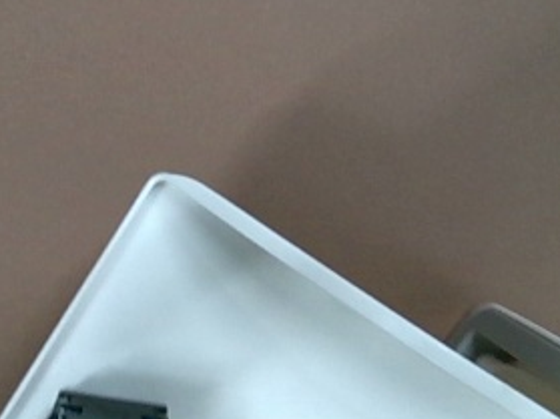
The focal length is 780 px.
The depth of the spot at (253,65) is two hundred ninety-four millimetres.
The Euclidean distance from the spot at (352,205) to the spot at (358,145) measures twenty-three millimetres.
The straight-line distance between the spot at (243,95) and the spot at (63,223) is eighty-five millimetres.
